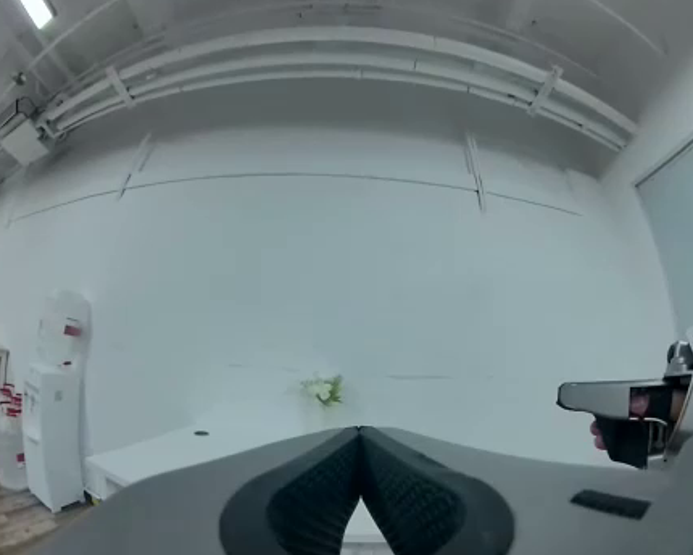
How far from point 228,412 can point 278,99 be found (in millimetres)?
2203

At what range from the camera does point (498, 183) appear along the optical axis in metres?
1.421

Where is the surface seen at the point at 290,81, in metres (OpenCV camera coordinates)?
(-0.509, -1.730, 1.845)

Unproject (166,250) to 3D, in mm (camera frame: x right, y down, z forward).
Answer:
(-1065, -173, 1286)

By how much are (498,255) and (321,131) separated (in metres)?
1.407

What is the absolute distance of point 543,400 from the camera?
948mm

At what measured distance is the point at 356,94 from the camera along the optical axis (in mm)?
1748

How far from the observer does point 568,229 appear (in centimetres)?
130.7

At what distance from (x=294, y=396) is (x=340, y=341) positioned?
0.329 metres

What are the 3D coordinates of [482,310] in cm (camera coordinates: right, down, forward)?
(69.7, 16.2, 112.6)

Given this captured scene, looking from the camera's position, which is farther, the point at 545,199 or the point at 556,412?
the point at 545,199

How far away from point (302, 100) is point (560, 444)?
288.9 centimetres

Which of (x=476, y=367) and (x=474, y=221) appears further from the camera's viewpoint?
(x=474, y=221)

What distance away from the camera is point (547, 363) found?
1.016 meters

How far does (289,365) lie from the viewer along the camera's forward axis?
3.467 feet

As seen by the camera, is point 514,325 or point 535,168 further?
point 535,168

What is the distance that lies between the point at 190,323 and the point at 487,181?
1.954 metres

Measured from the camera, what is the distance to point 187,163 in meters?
1.527

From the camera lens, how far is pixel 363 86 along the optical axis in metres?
1.796

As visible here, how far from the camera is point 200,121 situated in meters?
1.700

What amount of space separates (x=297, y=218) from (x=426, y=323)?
87.5cm
